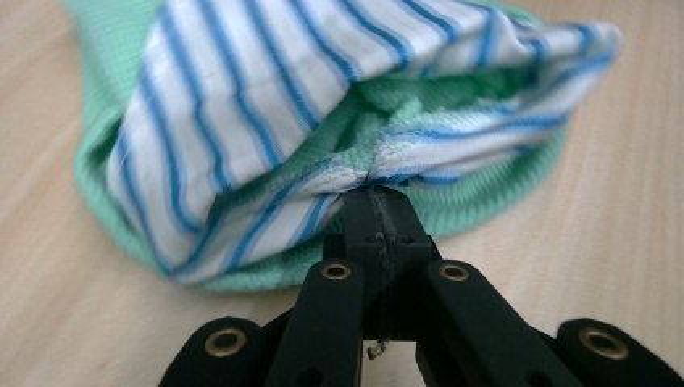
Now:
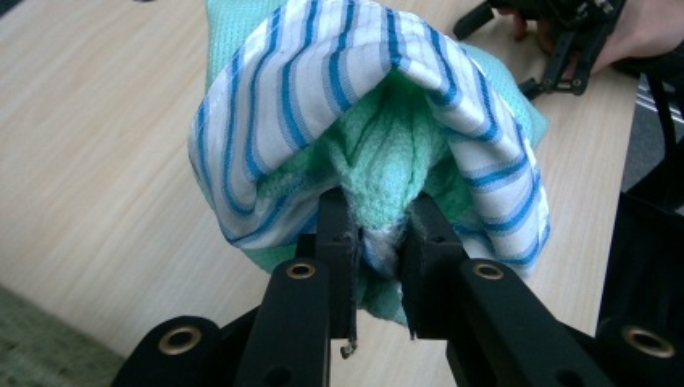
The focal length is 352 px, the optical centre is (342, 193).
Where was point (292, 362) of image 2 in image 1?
on the gripper
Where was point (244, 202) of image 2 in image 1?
moved
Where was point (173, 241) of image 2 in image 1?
out of view
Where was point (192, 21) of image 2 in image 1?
out of view
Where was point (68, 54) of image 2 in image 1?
out of view
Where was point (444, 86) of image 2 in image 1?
moved
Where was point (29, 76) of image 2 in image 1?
out of view
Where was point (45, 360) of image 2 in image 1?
out of view
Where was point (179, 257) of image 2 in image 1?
out of view
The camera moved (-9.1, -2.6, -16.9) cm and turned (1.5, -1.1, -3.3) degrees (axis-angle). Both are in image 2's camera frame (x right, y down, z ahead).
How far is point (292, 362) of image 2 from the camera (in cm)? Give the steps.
Match in image 1: it moves with the camera, so can't triangulate
Depth ≈ 4.9 cm
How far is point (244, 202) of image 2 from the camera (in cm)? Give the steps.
Match in image 1: it moved, so can't triangulate
Depth ≈ 9.4 cm
